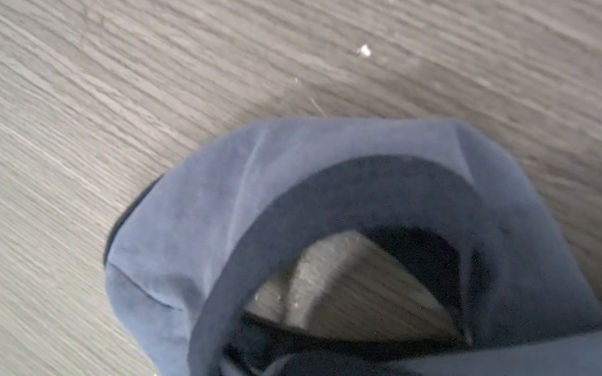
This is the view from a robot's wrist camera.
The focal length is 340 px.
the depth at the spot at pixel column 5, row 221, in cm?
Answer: 15.1 centimetres, roughly.
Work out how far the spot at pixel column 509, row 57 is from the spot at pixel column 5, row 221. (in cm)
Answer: It's about 20.3 centimetres.
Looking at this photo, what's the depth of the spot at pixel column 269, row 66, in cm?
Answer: I'd estimate 10.6 centimetres.
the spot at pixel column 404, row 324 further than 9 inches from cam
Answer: no
